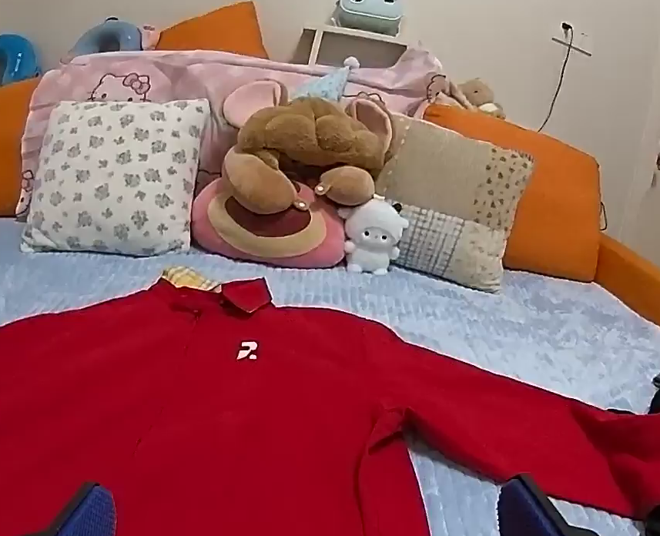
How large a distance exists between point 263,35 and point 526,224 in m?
1.021

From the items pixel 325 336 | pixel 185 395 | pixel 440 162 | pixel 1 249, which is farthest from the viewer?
pixel 440 162

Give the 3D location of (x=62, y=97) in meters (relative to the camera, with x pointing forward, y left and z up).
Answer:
(1.110, 0.729, 0.509)

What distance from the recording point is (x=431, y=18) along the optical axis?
146.9cm

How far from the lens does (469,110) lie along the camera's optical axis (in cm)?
143.5

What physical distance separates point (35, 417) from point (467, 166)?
1.070 metres

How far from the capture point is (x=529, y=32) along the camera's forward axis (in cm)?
150.2

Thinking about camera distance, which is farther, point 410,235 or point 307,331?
point 410,235

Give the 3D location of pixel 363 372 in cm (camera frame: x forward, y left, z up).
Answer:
(61.9, -4.6, -13.9)

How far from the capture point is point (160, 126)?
3.480ft

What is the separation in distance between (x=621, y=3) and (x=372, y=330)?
73.57 inches

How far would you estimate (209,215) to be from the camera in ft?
3.418

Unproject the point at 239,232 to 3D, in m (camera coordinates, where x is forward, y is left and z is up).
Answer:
(1.033, 0.198, 0.082)

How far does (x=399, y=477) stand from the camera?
0.427 meters

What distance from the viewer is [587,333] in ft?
3.071

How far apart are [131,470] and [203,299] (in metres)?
0.374

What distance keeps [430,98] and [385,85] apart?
0.516ft

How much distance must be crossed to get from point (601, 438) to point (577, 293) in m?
0.792

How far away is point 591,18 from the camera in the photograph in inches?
58.81

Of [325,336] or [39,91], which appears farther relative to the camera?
[39,91]

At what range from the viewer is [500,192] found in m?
1.158

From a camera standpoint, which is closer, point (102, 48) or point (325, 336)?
point (325, 336)

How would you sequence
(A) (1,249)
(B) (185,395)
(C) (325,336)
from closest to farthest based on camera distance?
(B) (185,395) → (C) (325,336) → (A) (1,249)
